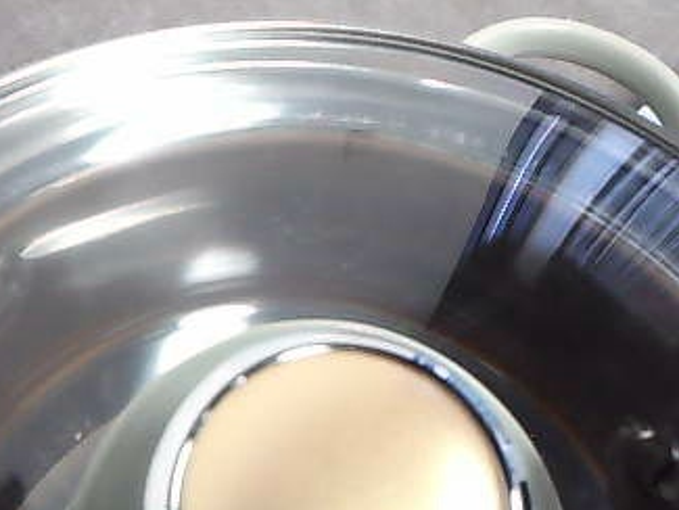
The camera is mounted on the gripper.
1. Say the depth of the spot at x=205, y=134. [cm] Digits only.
21.4
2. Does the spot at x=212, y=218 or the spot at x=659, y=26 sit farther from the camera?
spot at x=659, y=26
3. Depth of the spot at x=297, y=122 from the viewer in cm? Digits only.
21.8
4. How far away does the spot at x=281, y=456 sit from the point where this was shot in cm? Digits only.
11.5
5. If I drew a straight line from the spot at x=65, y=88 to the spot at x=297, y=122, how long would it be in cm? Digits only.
5.2
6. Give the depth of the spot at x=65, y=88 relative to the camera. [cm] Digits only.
20.3
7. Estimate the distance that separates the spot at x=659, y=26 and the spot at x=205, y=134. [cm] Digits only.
26.6
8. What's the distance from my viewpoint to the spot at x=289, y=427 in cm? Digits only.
11.7
